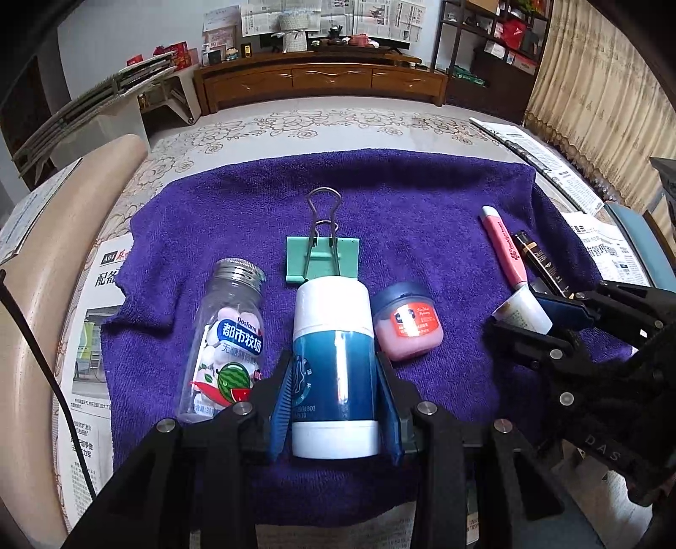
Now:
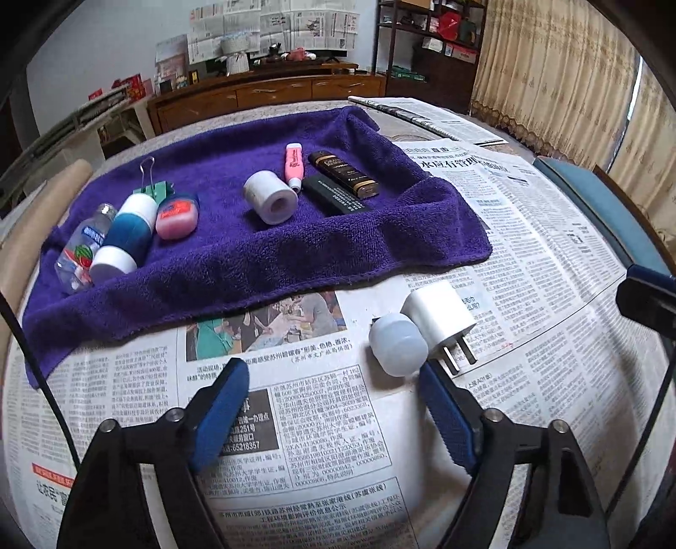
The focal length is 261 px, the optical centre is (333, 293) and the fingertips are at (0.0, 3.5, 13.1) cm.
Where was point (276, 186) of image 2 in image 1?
[544, 315]
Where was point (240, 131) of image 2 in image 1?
[426, 167]
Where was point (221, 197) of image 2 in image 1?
[441, 285]
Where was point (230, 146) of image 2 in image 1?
[403, 180]
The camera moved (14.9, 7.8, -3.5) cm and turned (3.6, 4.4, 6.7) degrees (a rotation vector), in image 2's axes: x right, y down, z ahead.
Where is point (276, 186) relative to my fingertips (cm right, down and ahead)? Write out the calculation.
Match in image 1: (544, 315)
Lens distortion: too large to triangulate
Depth by eye ≈ 15.4 cm
Right of the camera ≈ -3.7 cm
Down from the camera ≈ -6.9 cm
From the fingertips = (right, down, depth) - fingertips = (-3.7, -6.9, 15.4) - (0.0, 3.5, 13.1) = (-3.7, -10.4, 2.3) cm
Would closing now pinch that exact spot? no
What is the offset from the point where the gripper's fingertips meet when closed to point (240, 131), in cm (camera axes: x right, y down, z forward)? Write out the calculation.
Match in image 1: (426, 167)
Lens distortion: too large to triangulate
Depth by eye ≈ 23.0 cm
Right of the camera ≈ -10.2 cm
Down from the camera ≈ -17.8 cm
From the fingertips = (right, down, depth) - fingertips = (-10.2, -17.8, 23.0) - (0.0, 3.5, 13.1) = (-10.2, -21.3, 9.9) cm
Would closing now pinch that exact spot? no
